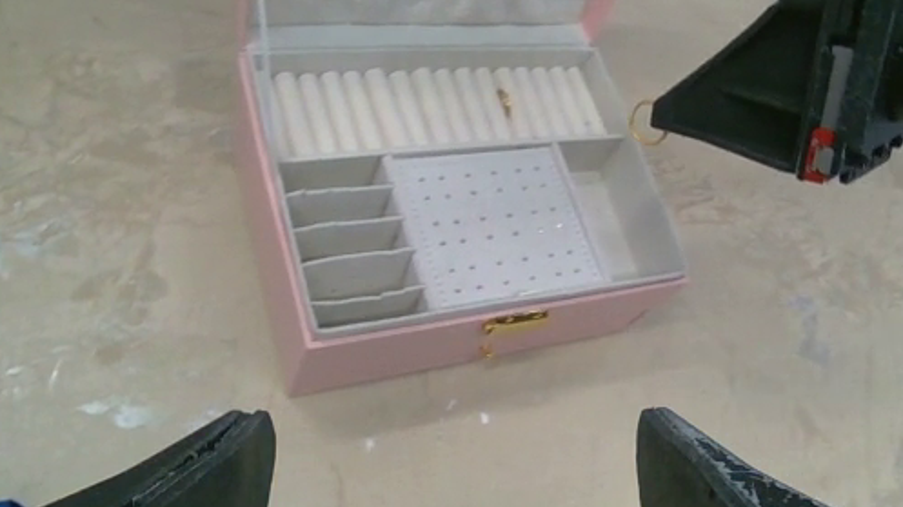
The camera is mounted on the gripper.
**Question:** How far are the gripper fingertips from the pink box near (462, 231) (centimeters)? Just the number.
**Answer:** 28.3

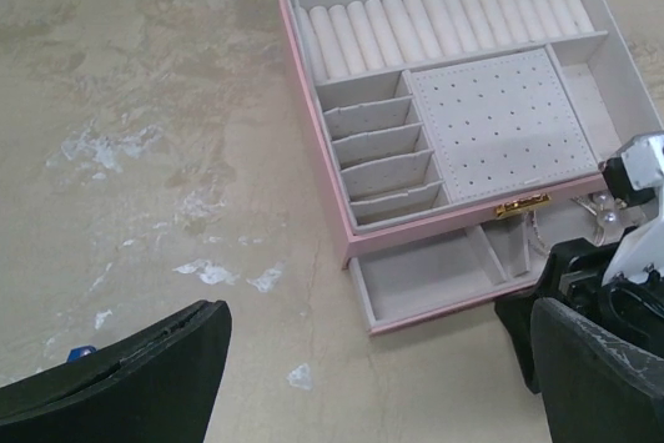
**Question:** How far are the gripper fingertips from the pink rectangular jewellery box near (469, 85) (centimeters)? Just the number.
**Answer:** 24.3

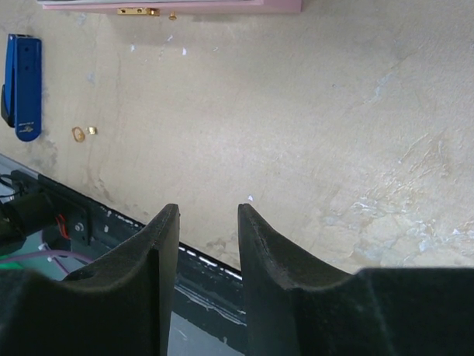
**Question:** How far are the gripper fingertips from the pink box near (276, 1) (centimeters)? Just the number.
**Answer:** 15.9

